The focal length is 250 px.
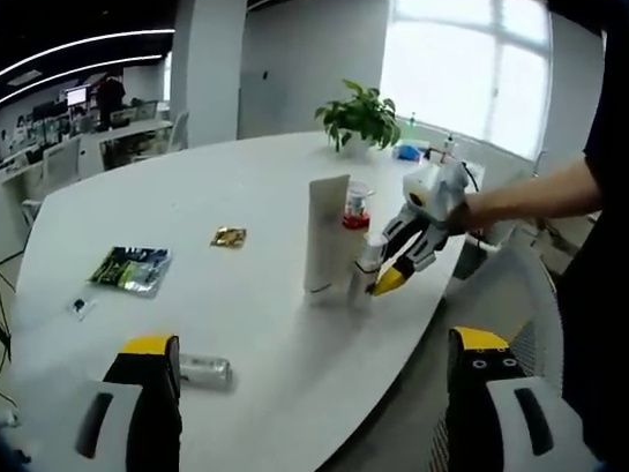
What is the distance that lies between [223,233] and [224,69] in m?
2.927

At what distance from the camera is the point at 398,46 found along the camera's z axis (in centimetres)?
188.1

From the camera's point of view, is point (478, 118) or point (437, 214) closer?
point (437, 214)

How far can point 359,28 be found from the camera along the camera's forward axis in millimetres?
1981

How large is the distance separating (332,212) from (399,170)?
867 mm

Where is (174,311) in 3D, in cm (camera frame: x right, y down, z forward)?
(-20.1, 11.1, 30.2)

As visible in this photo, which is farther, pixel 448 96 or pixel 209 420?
pixel 448 96

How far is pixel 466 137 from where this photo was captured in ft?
6.131

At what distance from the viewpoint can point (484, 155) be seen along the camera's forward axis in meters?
1.813

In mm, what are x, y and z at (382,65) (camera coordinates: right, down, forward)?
(732, -1802, 2065)

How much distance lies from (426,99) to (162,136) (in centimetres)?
311.2

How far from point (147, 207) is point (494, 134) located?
2579 mm

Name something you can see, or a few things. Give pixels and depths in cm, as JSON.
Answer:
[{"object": "potted plant", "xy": [359, 121], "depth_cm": 95.0}, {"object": "small gold sachet", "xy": [229, 237], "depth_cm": 46.8}, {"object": "green packet", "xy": [130, 270], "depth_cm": 34.0}, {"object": "small silver bottle", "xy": [204, 372], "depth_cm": 21.2}]

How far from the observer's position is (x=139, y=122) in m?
2.308

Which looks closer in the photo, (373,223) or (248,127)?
(373,223)

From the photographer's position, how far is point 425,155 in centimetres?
132.8

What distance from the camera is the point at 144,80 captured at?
3952mm

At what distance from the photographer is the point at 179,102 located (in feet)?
7.672
